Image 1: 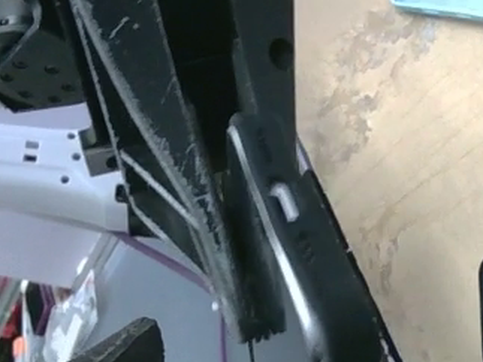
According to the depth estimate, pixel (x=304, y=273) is 123 mm from the camera.
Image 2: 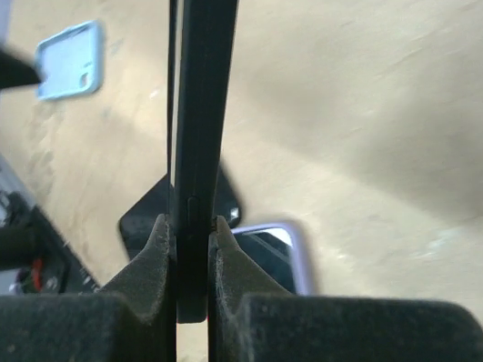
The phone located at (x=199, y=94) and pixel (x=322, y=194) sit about 180 mm from each other.
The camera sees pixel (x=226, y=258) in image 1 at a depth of 189 mm.
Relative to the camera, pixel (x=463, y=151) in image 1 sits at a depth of 414 mm.
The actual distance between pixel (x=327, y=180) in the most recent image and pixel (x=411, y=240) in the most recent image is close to 58 mm.
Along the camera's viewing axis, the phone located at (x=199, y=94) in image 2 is 86 mm out.
